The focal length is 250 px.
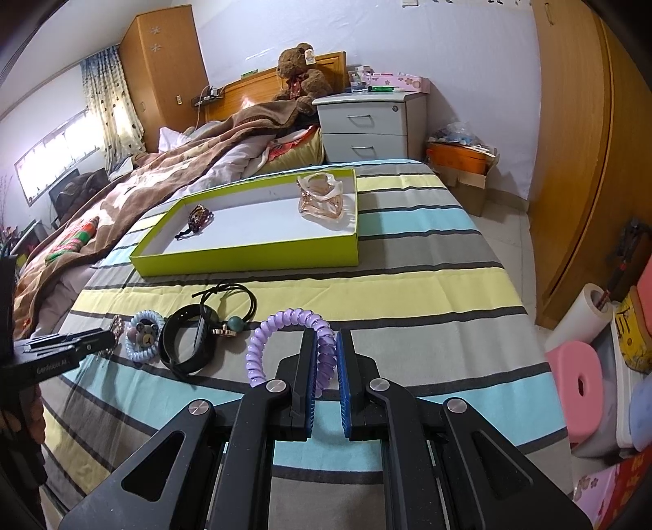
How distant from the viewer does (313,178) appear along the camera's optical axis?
0.945ft

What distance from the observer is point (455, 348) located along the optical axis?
14.5cm

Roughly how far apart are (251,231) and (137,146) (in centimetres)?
280.1

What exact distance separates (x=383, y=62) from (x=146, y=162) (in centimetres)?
182.6

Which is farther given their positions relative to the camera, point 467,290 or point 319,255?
point 319,255

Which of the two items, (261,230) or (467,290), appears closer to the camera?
(467,290)

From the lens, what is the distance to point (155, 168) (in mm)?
1228

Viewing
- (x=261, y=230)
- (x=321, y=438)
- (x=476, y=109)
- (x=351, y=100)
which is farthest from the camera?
(x=476, y=109)

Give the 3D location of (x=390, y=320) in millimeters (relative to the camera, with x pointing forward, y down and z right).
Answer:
(172, 33, 47)

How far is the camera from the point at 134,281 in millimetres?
259

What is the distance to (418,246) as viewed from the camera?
0.223 metres

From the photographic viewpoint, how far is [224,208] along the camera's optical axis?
0.349m

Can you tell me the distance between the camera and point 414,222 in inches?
9.89

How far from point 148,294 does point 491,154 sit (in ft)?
4.166

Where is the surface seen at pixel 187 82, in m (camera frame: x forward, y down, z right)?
(1.489, -1.700, -1.213)

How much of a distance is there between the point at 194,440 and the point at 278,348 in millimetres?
122

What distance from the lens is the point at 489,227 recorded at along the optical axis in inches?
38.89
